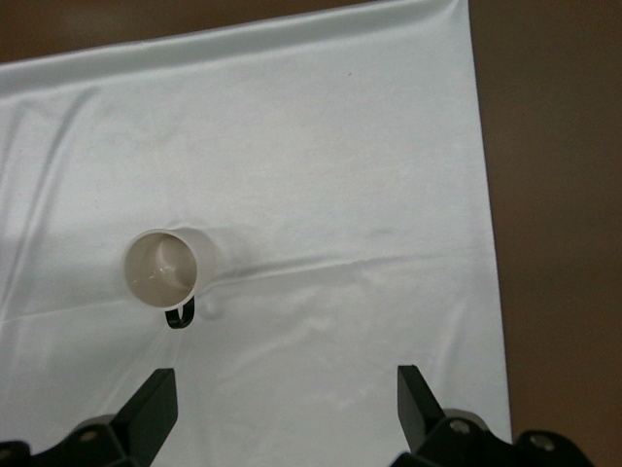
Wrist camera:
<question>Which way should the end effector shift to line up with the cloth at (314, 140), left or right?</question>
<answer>Right</answer>
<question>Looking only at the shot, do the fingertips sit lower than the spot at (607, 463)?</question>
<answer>No</answer>
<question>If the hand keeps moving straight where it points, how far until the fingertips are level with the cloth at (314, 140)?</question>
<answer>13.9 in</answer>
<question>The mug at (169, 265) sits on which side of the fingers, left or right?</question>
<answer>Left</answer>
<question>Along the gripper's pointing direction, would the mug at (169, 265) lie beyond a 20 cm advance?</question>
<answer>Yes</answer>
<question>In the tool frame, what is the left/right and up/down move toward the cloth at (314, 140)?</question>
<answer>Right by 0.6 in, then up by 5.7 in</answer>
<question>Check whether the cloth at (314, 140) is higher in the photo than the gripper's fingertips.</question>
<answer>Yes</answer>
